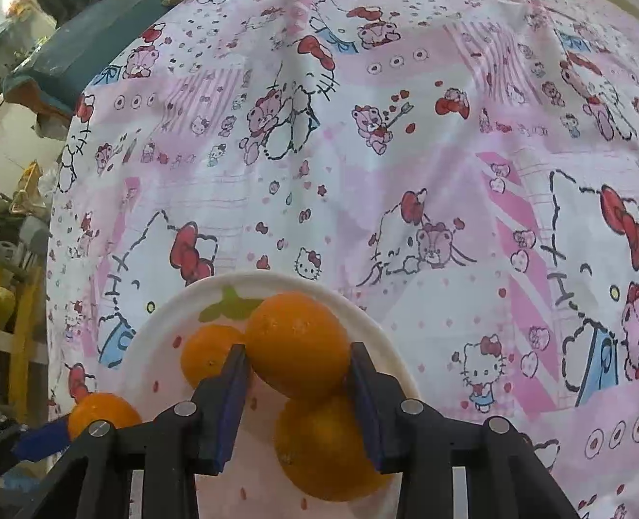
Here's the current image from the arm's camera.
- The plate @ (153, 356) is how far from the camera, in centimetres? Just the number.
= 17.4
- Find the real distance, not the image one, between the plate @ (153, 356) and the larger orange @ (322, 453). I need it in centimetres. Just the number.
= 13.9
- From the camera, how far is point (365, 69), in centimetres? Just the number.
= 23.5
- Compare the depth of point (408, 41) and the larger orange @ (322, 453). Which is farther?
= point (408, 41)
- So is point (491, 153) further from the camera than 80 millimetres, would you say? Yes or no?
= Yes
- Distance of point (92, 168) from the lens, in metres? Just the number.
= 0.279
